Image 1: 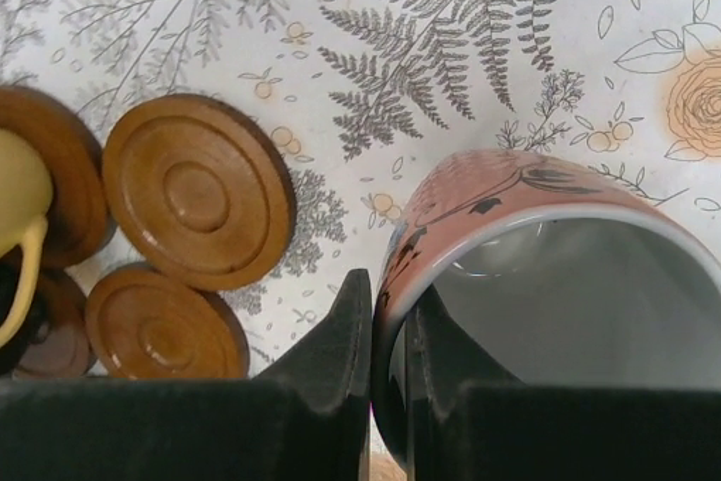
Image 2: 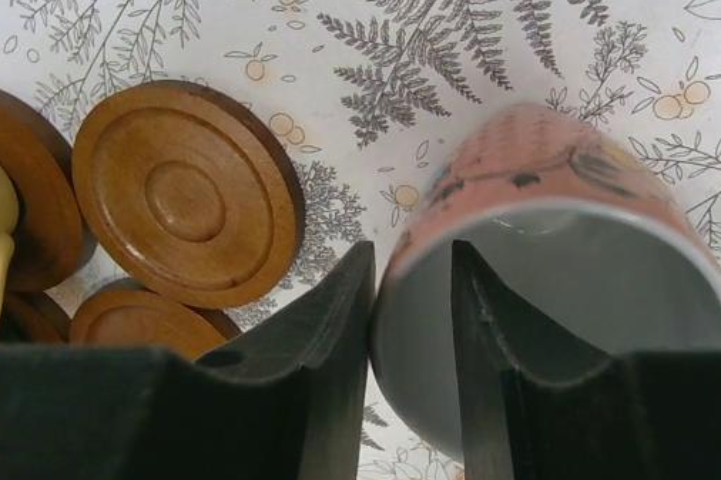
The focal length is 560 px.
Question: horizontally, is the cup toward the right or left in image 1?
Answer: Right

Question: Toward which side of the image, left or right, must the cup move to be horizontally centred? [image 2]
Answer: Left

